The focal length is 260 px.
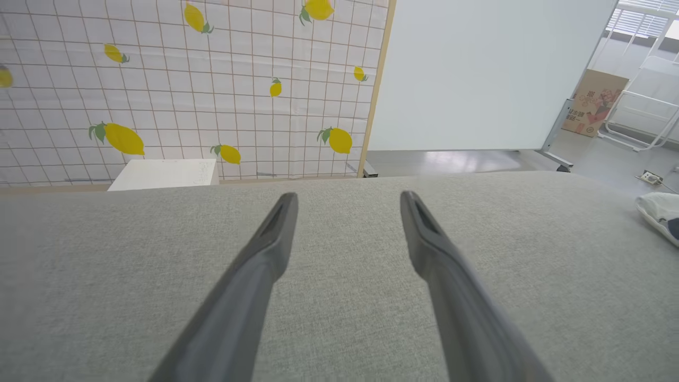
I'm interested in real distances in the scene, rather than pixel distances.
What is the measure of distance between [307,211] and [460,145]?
111.8cm

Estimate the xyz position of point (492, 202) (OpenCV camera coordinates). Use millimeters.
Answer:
(196, 27, 325)

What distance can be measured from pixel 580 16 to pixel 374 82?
3.236 feet

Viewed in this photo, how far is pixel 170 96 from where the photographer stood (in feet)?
2.045

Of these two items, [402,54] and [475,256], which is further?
[402,54]

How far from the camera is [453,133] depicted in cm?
113.7

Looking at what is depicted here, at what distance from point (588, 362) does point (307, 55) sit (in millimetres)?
704

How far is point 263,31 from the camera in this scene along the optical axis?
0.604m

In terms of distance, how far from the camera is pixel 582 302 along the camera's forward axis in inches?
8.19

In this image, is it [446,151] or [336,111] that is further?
[446,151]

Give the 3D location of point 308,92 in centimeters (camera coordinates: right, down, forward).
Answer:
(-7.6, -24.3, 70.6)

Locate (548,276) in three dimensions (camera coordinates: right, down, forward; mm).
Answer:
(191, 86, 229)

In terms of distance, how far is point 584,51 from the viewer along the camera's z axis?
1091 millimetres

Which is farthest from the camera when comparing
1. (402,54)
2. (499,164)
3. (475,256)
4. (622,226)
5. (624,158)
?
(624,158)

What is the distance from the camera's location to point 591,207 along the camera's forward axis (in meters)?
0.365

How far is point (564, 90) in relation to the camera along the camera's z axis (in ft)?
3.869

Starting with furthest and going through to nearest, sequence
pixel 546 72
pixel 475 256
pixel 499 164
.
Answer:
pixel 499 164 → pixel 546 72 → pixel 475 256

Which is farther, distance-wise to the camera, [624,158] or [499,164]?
[624,158]

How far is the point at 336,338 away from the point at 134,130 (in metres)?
0.734

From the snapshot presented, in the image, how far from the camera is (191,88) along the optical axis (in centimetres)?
62.6

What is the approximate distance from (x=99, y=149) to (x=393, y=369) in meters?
0.824

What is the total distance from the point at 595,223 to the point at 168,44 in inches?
32.73

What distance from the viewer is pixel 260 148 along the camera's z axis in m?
0.757
